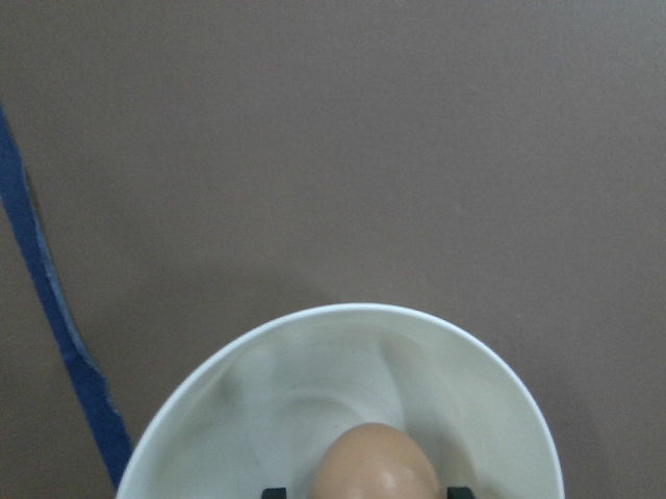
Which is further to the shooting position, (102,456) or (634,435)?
(634,435)

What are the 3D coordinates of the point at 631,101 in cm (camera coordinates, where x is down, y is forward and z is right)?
(-6.2, 19.9, 12.3)

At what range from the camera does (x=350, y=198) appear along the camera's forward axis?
174 mm

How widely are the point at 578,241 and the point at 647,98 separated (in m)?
0.07

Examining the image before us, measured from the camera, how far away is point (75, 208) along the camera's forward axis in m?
0.16

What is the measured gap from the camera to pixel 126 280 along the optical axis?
0.523 ft

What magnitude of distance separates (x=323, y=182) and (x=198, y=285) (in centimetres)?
5.6

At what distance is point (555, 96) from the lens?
0.19 meters

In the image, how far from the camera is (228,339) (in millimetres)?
165

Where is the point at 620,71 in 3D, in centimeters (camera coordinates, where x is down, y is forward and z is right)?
(-7.4, 19.8, 11.8)

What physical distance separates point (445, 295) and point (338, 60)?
9.5 centimetres

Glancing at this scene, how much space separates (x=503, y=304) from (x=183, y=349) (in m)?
0.12

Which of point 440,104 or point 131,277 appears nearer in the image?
point 131,277

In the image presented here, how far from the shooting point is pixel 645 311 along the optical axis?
0.650 feet

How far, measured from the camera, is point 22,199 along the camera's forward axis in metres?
0.15

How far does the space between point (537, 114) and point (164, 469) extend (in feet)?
0.60

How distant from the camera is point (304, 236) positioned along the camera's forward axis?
17.1 centimetres

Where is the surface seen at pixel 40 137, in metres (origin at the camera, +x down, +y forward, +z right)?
(-0.037, 0.155, -0.094)

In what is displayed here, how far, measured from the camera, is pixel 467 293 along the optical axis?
0.18m

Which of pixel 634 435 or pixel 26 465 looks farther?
pixel 634 435
